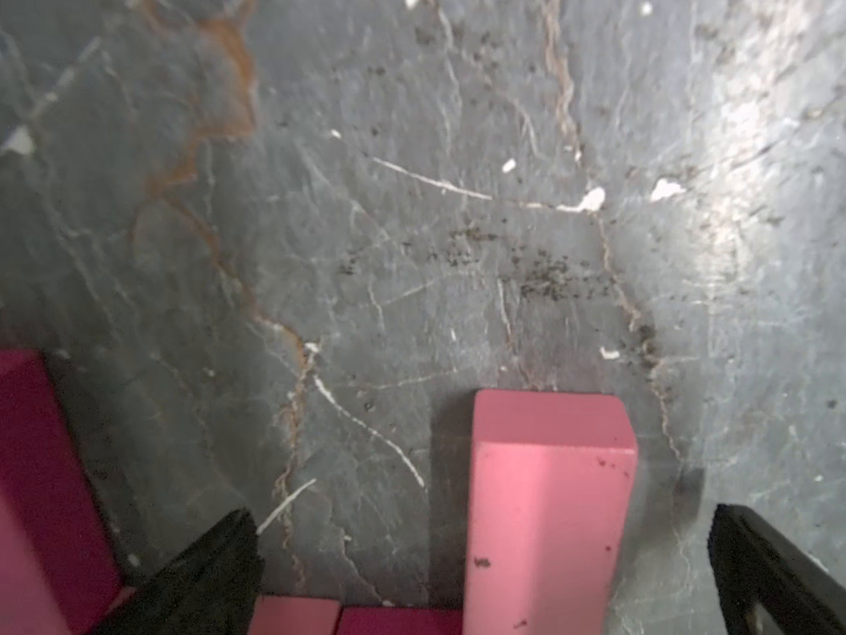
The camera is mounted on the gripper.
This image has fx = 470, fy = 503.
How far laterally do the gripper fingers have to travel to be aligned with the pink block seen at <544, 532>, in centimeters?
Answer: Right by 1.0 cm.
